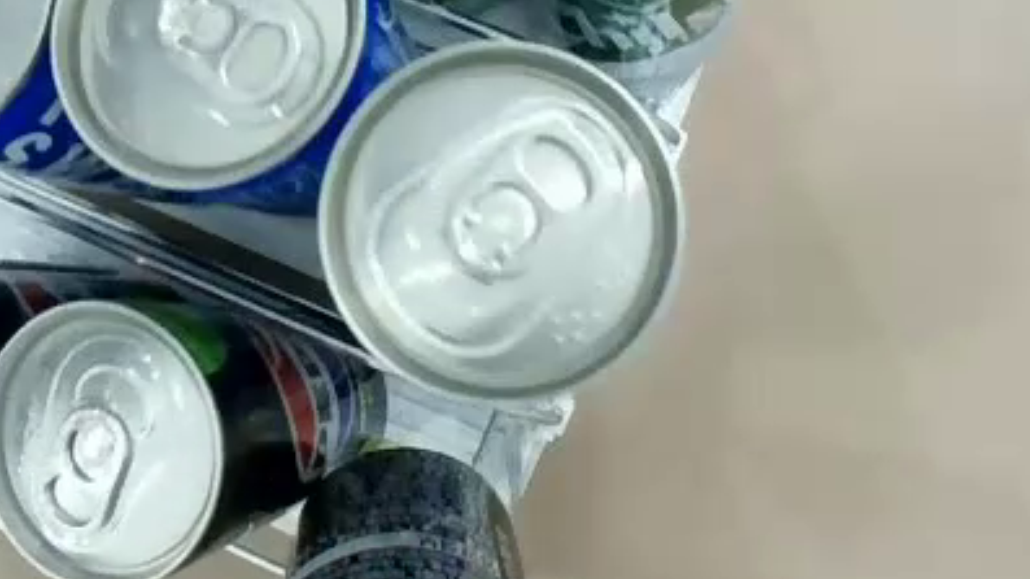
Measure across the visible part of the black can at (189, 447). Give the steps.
Physical size ≈ 4.7 cm
Endpoints: (110, 303), (235, 530)
Size in the image = sqrt((235 - 110)^2 + (530 - 303)^2) = 259 px
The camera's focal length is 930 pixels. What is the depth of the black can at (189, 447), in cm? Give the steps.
Distance = focal length * physical size / size in the image = 930 * 4.7 / 259 = 16.9 cm
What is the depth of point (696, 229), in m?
0.262
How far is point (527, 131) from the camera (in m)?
0.128
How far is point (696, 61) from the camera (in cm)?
23.8
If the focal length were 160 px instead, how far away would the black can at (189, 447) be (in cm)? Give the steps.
Distance = focal length * physical size / size in the image = 160 * 4.7 / 259 = 2.9 cm
